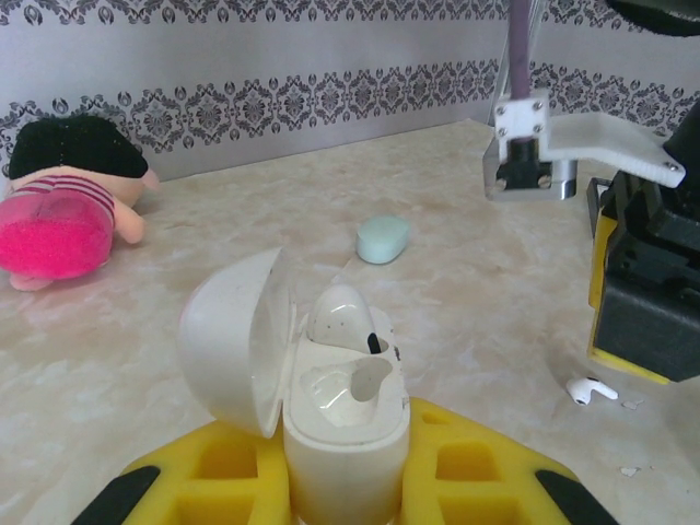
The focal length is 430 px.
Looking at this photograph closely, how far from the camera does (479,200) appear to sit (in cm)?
51.3

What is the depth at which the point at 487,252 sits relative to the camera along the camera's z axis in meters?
0.416

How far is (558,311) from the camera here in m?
0.346

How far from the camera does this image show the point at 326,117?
2.025ft

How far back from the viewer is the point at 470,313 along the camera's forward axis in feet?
1.115

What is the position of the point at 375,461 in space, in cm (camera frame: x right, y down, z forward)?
(0.5, 2.8, 6.1)

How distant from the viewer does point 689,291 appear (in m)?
0.168

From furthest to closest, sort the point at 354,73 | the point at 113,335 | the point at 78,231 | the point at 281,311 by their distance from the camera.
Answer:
the point at 354,73
the point at 78,231
the point at 113,335
the point at 281,311

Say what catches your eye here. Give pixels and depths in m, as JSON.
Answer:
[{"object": "charging case", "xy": [340, 410], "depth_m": 0.070}, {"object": "mint oval case", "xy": [383, 236], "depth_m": 0.383}]

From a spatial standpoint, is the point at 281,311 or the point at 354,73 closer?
the point at 281,311

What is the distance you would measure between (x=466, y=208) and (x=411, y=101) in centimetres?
29.2

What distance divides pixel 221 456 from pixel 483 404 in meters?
0.231

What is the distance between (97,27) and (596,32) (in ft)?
2.328

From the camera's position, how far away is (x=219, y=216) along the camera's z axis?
45.1cm

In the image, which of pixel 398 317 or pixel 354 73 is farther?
pixel 354 73

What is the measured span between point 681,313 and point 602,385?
0.393 ft

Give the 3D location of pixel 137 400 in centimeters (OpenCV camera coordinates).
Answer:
(-12.4, 8.1, 25.7)

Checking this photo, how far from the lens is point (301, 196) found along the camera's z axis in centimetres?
50.1
